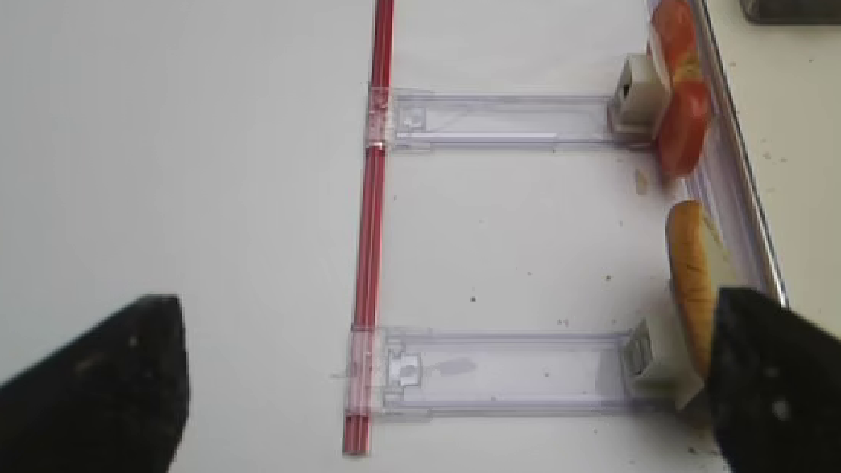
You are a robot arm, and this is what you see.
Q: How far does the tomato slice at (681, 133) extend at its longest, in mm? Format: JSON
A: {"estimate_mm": 46}
